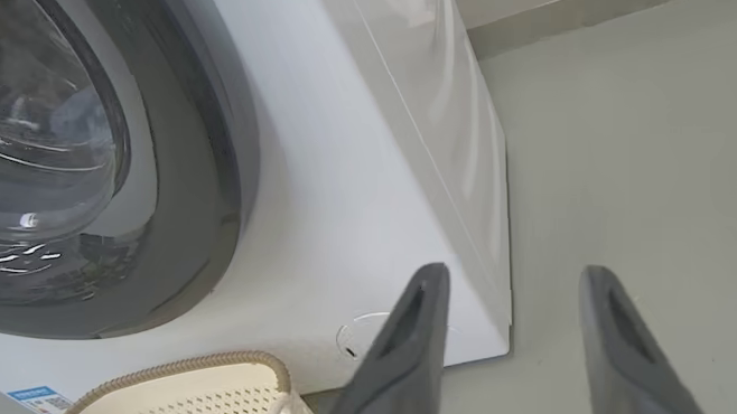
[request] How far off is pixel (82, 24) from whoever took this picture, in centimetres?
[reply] 33.7
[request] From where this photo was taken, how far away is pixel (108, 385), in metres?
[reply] 0.613
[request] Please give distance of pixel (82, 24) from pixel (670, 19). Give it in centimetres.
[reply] 85.3
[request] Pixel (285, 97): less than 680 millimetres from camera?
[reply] Yes.
